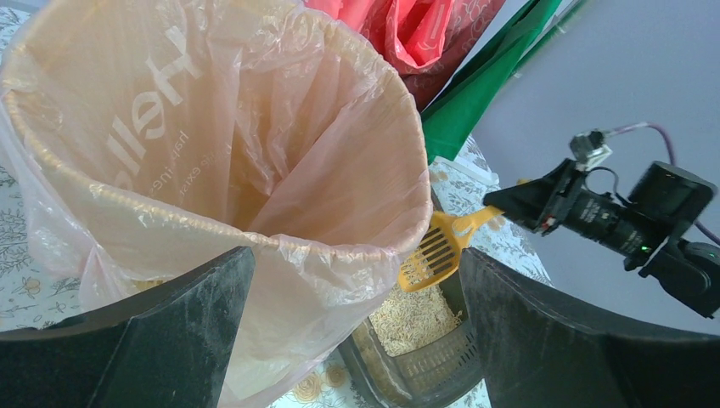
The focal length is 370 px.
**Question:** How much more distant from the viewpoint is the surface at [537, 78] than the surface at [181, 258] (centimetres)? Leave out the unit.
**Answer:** 78.0

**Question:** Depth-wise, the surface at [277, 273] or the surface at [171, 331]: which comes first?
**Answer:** surface at [171, 331]

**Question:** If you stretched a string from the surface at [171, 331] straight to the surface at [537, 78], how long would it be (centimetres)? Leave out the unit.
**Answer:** 106.9

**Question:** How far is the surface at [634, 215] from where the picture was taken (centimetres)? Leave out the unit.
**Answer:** 44.2

